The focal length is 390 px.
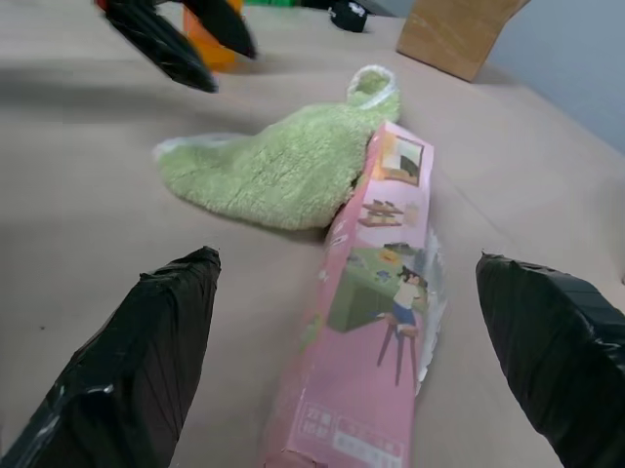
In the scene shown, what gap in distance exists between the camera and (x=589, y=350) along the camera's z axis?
6.1 cm

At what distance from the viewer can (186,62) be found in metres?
0.260

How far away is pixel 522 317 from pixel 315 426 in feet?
0.345

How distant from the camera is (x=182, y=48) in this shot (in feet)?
0.839

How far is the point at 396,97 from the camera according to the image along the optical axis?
0.405m

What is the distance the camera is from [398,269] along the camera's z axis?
228 mm

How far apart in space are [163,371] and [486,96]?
642 millimetres

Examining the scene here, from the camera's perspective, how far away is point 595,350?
0.197 ft

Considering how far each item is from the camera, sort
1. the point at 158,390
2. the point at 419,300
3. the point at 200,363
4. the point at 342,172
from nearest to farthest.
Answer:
the point at 158,390 < the point at 200,363 < the point at 419,300 < the point at 342,172

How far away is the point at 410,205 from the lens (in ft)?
0.880

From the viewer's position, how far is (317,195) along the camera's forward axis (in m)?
0.271

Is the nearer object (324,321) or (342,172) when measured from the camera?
(324,321)

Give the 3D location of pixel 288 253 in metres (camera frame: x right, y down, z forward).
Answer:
(-0.016, 0.013, 0.272)

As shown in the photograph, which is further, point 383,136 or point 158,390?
point 383,136

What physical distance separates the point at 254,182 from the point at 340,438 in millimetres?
179

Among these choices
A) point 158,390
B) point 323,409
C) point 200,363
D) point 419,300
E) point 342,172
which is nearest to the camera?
point 158,390

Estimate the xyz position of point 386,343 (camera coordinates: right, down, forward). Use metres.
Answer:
(0.037, 0.053, 0.189)

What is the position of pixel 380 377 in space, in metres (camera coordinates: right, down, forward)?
(0.032, 0.066, 0.177)

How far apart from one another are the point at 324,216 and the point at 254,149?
72mm

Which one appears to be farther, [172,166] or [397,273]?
[172,166]

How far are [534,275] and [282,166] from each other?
22.2 cm

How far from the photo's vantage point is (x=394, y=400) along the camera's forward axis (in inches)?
6.79

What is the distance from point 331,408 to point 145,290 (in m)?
0.115
